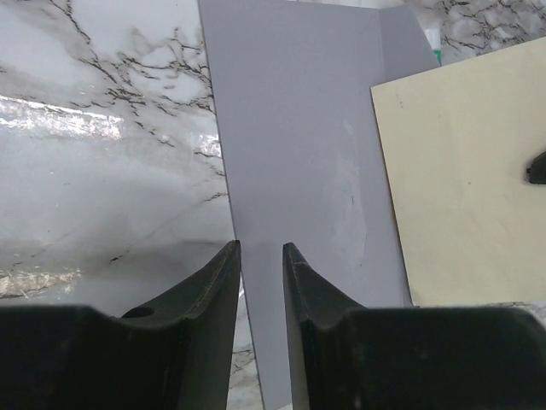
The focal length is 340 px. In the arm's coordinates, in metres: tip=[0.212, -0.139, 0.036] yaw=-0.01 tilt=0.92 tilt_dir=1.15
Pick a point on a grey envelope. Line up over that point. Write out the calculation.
Grey envelope: at (296, 67)
Going straight down, the gripper lands at: (240, 243)
Offset right in the image ~ 0.031 m
Offset up in the image ~ 0.092 m
Image right, in the arm's axes = (cos(yaw), sin(yaw)) = (cos(-0.01), sin(-0.01)) = (1.000, -0.010)
Image up, in the arm's axes = (-sin(yaw), cos(yaw)) = (0.010, 1.000)
Move = offset right * image right + offset up * image up = 0.031 * (1.000, -0.010) + 0.092 * (0.010, 1.000) = (0.032, 0.092) m
Target = tip + move = (0.212, -0.139) + (0.032, 0.092) = (0.244, -0.047) m
Distance to move = sqrt(0.032**2 + 0.092**2) = 0.097 m
Lined up before the move (within 0.02 m)? 0.097 >= 0.02, so no
